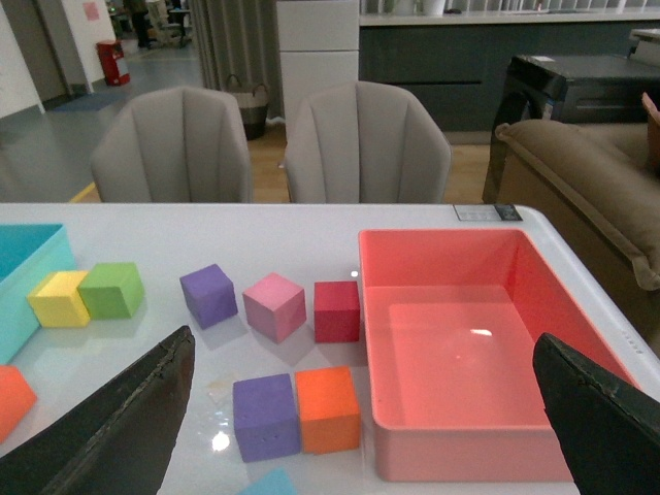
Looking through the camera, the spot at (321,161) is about 1069 mm away.
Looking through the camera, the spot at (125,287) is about 588 mm away.
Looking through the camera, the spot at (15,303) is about 544 mm away.
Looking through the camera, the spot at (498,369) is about 518 mm away.
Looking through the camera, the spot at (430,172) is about 1040 mm away.
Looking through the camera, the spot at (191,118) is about 1135 mm away.
